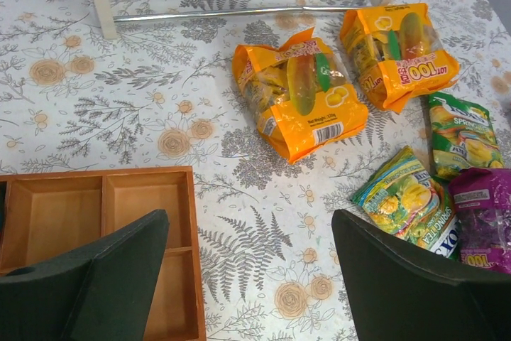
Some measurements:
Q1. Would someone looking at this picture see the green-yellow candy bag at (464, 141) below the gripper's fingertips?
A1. no

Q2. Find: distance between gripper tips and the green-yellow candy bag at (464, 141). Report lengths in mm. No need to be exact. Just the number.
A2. 448

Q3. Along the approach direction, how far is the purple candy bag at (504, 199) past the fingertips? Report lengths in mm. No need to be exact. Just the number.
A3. 134

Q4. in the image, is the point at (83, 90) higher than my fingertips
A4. yes

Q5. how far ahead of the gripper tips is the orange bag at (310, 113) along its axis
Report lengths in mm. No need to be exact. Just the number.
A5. 218

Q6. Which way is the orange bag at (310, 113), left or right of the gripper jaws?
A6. right

